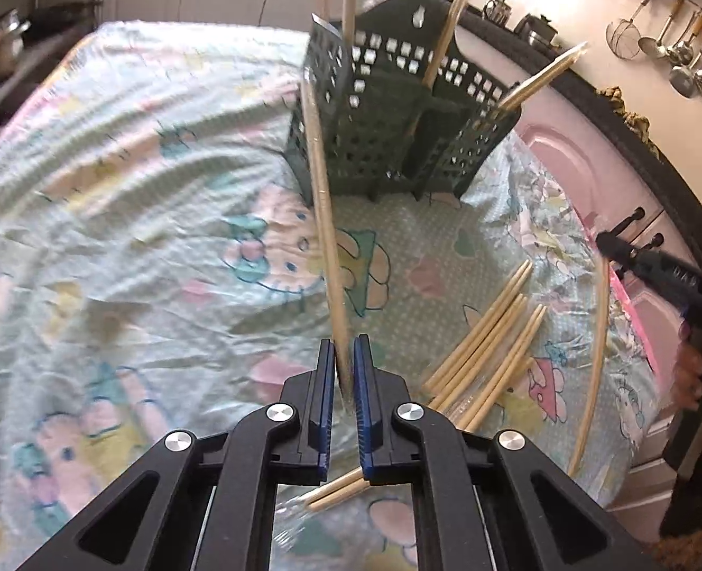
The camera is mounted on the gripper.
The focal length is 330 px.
> what depth is the point at (x=134, y=261) at
Reply in plain English.
It's 6.4 inches away.
> what depth is the point at (x=339, y=532) at
Reply in plain English.
It's 4.9 inches away.
> what depth is the point at (x=125, y=247) at
Reply in plain English.
It's 6.4 inches away.
> what depth is the point at (x=136, y=72) at
Reply in plain English.
It's 10.5 inches away.
> what depth is the point at (x=123, y=52) at
Reply in plain English.
It's 11.3 inches away.
> what depth is the point at (x=236, y=150) at
Reply in plain English.
It's 9.5 inches away.
